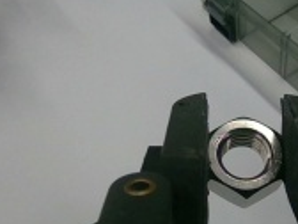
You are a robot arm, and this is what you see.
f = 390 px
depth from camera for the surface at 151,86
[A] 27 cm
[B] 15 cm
[A]
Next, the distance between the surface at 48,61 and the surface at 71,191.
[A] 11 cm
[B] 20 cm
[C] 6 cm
[A]
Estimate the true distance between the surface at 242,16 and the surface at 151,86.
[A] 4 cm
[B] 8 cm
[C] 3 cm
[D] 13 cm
[B]
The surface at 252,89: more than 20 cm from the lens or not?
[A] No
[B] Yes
[B]
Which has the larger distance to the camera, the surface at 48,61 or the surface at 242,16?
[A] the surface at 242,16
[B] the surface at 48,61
[B]
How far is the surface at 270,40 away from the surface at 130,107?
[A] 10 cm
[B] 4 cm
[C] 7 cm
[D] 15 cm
[A]
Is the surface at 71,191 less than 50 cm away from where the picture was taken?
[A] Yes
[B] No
[A]
